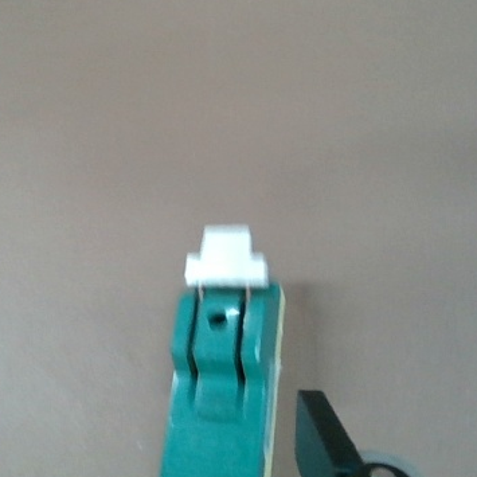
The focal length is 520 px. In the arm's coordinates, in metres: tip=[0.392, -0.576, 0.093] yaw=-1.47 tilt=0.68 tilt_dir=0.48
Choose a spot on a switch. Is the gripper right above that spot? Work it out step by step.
Switch: at (221, 414)
Where the gripper would land: (203, 449)
Error right in the image ≈ 0.008 m
Error up in the image ≈ 0.013 m
Image right, in the arm's axes = (cos(yaw), sin(yaw)) = (cos(-1.47), sin(-1.47)) = (0.101, -0.995)
Image up, in the arm's axes = (-sin(yaw), cos(yaw)) = (0.995, 0.101)
Move = error right × image right + error up × image up = 0.008 × (0.101, -0.995) + 0.013 × (0.995, 0.101) = (0.014, -0.007) m
New position = tip + move = (0.392, -0.576) + (0.014, -0.007) = (0.406, -0.583) m
Distance to move = √(0.014² + (-0.007)²) = 0.016 m
Lined up (within 0.02 m)? 0.016 < 0.02, so yes
